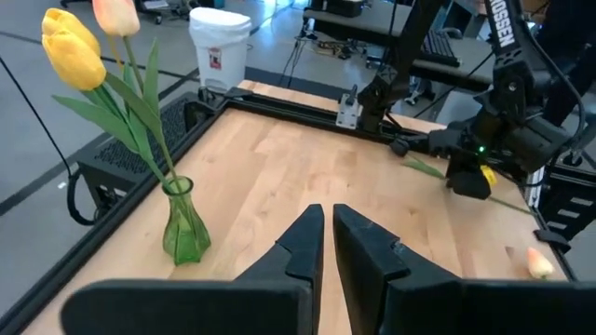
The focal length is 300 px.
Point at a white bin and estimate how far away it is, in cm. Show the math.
Pixel: (219, 46)
Edges: (195, 46), (246, 55)
Apparent span = sqrt((246 - 195)**2 + (55 - 46)**2) = 52 px
Physical span ~ 41.2 cm
Distance from the camera = focal length * physical span / apparent span = 300 * 41.2 / 52 = 237.7 cm
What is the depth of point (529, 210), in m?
0.632
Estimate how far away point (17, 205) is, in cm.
153.5
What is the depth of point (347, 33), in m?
1.154
